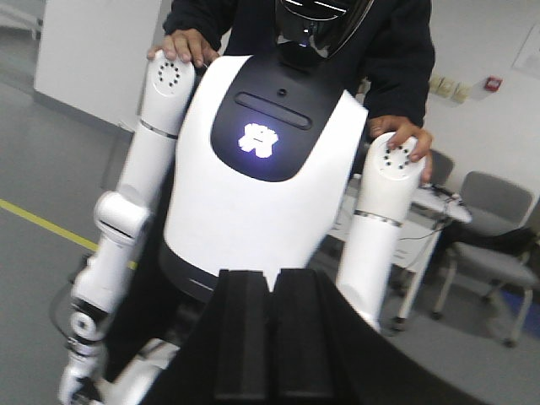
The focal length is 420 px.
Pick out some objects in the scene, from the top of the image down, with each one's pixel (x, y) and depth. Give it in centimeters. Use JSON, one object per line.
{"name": "red alarm box", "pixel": [493, 83], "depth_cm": 304.0}
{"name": "gray chair", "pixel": [497, 206], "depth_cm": 282.2}

